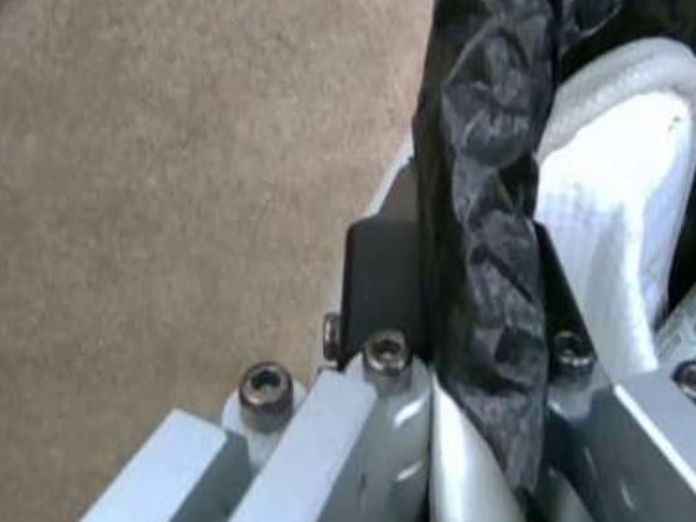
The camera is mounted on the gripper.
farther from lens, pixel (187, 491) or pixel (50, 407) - Pixel (50, 407).
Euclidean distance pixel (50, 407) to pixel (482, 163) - 40 cm.
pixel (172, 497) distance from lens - 8 cm.
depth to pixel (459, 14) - 11 cm.
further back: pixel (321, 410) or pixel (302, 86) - Pixel (302, 86).
